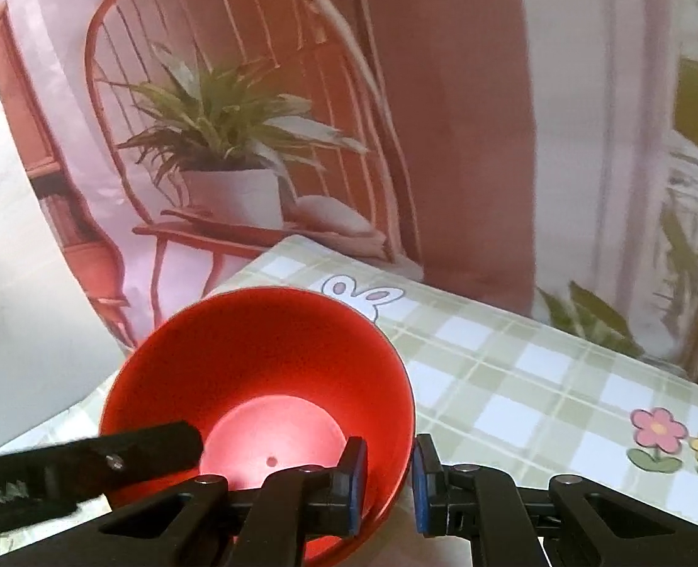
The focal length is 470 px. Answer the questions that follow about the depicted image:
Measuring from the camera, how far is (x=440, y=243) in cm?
42.6

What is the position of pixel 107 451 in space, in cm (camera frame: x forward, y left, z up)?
(12.8, 7.7, -5.0)

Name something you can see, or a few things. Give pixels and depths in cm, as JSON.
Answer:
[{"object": "red bowls", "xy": [284, 376], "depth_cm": 19.5}]

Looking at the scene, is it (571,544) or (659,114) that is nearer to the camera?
(571,544)

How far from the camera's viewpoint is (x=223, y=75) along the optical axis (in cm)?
41.0

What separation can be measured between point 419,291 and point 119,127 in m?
0.43

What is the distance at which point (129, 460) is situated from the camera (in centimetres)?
13.5

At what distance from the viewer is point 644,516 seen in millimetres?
62

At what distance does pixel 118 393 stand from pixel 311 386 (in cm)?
8.0

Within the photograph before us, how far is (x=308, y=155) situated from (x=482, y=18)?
0.717 feet

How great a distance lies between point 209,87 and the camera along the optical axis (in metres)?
0.43

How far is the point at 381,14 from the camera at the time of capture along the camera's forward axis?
29.5 cm

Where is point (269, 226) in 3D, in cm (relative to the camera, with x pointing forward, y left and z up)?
(55.2, 9.5, 6.8)

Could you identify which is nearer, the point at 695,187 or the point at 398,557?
the point at 398,557

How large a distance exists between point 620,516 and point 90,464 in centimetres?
13.6

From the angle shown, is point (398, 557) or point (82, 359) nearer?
point (398, 557)

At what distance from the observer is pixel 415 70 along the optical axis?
1.037ft

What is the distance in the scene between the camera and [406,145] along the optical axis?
0.37 metres
